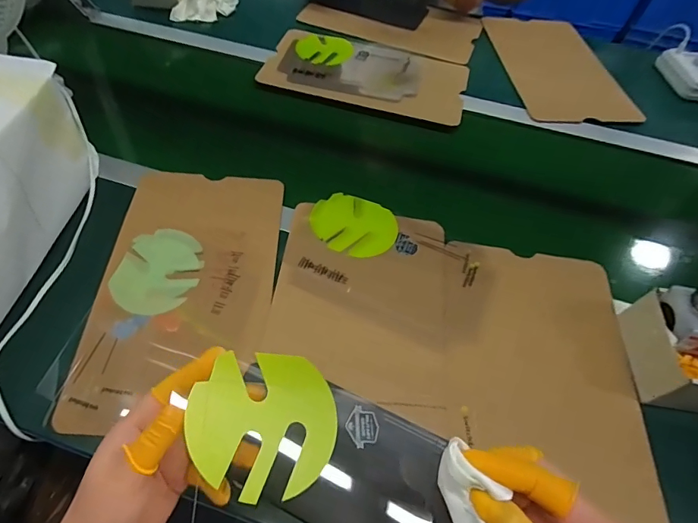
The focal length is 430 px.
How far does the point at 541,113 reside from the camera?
2.339 feet

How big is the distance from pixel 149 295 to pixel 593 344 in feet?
1.55

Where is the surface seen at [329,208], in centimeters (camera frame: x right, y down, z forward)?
(-2.7, -6.8, 55.1)

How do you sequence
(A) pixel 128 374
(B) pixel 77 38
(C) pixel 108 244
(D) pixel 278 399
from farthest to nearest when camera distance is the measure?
(B) pixel 77 38 → (C) pixel 108 244 → (A) pixel 128 374 → (D) pixel 278 399

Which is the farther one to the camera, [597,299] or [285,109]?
[285,109]

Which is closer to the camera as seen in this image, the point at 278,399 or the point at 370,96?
the point at 278,399

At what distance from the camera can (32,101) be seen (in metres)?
0.40

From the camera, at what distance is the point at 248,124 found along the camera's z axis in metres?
1.02

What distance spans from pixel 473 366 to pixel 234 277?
27.3 cm

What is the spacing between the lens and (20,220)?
0.41 meters

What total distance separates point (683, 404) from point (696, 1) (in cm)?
170.9

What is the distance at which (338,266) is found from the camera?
503 mm

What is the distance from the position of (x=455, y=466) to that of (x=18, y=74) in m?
0.54

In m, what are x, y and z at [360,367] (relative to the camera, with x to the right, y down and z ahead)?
(0.010, 0.108, 0.439)

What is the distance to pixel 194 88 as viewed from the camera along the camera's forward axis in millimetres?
940

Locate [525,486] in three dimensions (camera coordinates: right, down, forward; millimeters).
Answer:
(103, 134, 265)

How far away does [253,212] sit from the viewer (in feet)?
1.73

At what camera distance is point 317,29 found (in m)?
0.82

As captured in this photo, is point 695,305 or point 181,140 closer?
point 695,305

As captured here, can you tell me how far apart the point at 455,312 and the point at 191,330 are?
286 mm

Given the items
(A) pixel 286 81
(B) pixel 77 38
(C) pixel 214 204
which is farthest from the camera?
(B) pixel 77 38

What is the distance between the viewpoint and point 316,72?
2.390 feet

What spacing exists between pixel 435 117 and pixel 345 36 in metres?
0.28
